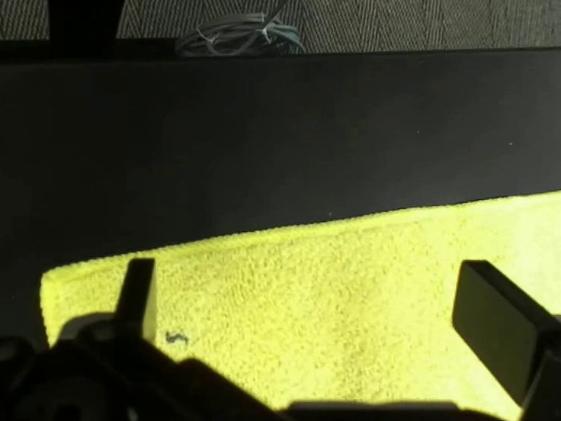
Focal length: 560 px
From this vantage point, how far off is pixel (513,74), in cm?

27.0 cm

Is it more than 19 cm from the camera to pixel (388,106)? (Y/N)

Y

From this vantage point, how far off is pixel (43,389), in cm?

10.5 cm

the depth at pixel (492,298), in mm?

146 mm

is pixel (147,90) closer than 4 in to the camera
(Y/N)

N

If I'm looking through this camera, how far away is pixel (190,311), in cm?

21.4 cm

